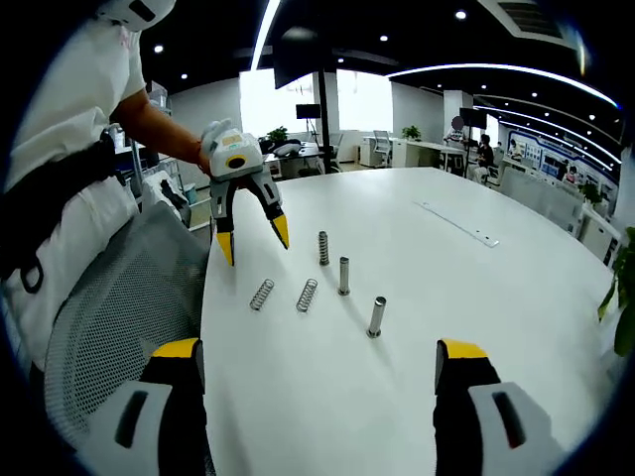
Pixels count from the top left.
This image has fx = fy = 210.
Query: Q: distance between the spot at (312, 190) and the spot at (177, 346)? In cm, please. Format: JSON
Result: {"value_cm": 68.5}
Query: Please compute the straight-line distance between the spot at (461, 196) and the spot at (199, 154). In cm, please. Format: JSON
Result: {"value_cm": 81.5}
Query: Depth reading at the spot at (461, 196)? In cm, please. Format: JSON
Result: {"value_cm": 64.0}
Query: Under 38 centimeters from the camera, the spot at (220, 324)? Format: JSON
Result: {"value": true}
